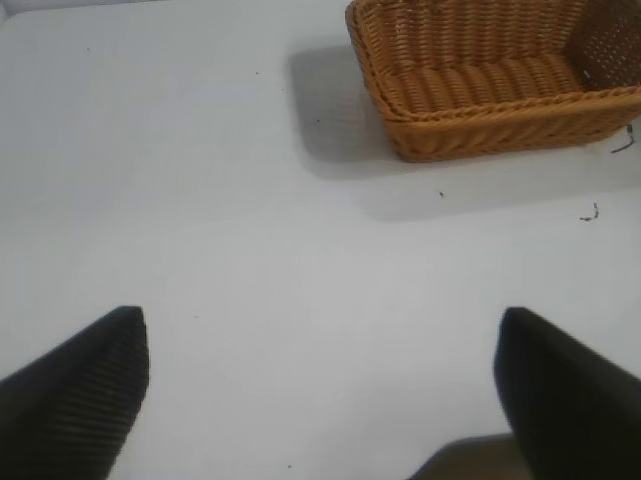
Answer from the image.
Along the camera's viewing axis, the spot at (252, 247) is 40 cm out.
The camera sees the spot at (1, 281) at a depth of 39 cm.
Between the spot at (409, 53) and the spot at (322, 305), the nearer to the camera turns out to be the spot at (322, 305).
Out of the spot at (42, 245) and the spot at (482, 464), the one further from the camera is the spot at (42, 245).
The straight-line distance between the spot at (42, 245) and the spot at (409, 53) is 36 cm.
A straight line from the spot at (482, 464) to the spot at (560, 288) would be 14 cm long.
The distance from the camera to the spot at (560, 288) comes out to 37 cm.
